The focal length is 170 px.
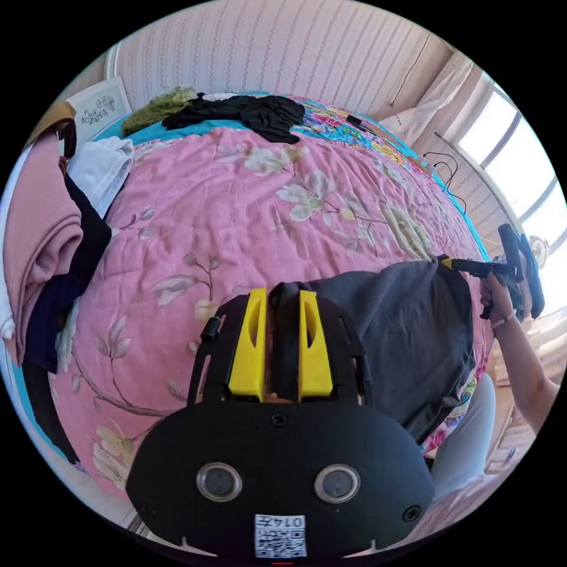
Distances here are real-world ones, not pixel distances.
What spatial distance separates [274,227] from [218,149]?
243mm

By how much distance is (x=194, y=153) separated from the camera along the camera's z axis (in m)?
0.24

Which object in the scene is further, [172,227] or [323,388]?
[172,227]

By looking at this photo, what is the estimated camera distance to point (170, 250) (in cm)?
17.4

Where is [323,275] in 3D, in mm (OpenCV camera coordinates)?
(47, -18, 206)

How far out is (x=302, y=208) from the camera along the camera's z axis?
0.819 feet

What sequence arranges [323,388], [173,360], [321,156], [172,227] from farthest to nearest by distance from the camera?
[321,156] > [172,227] > [173,360] > [323,388]

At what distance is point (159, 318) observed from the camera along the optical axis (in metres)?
0.14

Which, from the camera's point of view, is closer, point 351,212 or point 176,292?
point 176,292

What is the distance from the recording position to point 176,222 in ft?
0.62

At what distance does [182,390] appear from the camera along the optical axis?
125 millimetres

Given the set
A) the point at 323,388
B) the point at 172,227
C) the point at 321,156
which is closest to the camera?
the point at 323,388

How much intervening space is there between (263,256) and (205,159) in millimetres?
249

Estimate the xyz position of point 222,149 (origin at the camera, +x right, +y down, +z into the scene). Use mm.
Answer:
(-133, -292, 259)

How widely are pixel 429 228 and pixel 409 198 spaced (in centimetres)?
10.7

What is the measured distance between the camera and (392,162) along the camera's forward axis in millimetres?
478

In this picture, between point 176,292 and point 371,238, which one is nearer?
point 176,292

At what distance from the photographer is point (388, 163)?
0.43 meters

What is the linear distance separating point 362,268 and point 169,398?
0.945 ft

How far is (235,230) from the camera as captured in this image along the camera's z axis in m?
0.20

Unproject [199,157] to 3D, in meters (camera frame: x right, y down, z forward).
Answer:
(-0.171, -0.262, 0.241)

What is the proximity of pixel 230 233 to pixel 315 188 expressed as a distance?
0.631 ft

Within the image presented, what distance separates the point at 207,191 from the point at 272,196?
105 mm
